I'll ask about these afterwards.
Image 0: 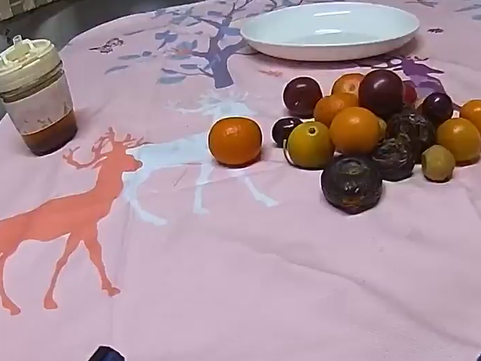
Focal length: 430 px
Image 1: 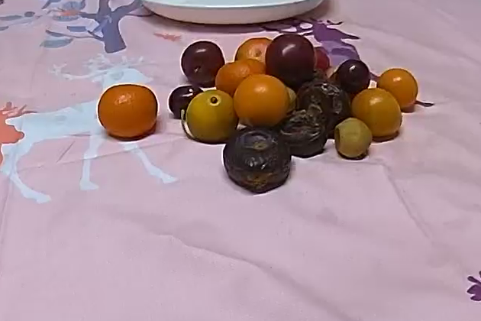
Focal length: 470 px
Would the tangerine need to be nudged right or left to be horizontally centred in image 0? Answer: left
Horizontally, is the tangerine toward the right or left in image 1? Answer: left
